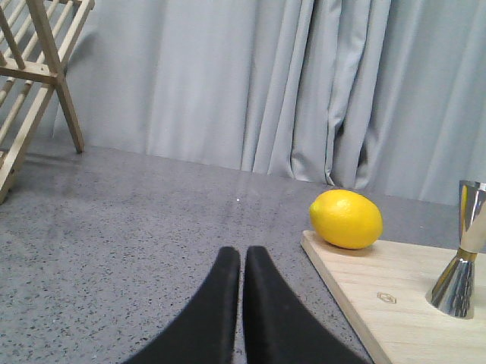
1. how wide the lemon is?
About 85 mm
2. What is the direct line distance between the lemon located at (346, 219) and the jigger located at (461, 262)?
About 108 mm
3. What's the distance to the lemon from the camera position?
About 397 mm
